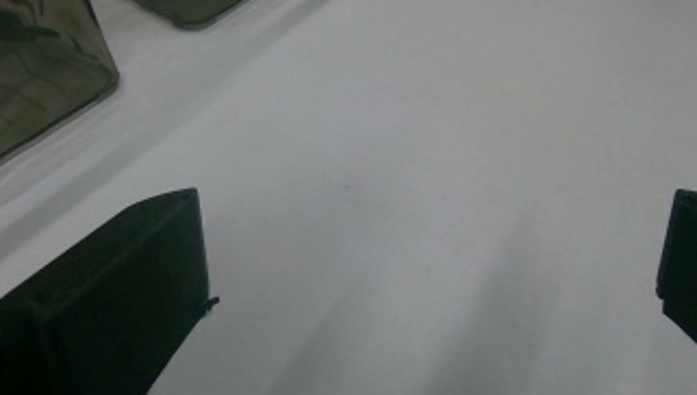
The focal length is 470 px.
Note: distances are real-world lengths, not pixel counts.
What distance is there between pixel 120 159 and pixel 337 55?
96 millimetres

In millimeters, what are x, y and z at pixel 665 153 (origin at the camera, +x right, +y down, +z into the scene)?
(128, -18, 179)

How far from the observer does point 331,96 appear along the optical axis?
0.188 meters

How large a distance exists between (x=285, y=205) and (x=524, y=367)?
8.7cm

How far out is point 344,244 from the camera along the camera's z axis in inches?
5.89

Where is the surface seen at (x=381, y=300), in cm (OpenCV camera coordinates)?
(1.0, 3.0, 13.9)

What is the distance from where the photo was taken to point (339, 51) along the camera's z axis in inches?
8.09

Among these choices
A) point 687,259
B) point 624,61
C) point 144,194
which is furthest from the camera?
point 624,61

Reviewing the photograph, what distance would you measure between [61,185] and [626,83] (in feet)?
0.753

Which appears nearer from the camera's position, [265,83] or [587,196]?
[587,196]

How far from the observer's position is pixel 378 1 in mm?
230

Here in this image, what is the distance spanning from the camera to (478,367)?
0.129 metres

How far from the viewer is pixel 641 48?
22.0 cm

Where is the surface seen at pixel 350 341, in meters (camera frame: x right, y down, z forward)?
(0.001, 0.040, 0.132)

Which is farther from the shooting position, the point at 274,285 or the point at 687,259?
the point at 274,285

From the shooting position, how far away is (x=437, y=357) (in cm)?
13.0

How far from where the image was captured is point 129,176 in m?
0.162

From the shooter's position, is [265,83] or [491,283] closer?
[491,283]

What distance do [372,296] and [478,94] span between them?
0.336ft

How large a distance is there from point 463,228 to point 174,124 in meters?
0.110

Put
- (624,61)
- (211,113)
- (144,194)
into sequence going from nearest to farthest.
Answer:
(144,194) < (211,113) < (624,61)

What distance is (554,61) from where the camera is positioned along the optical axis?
209 millimetres

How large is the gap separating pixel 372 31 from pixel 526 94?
76 mm
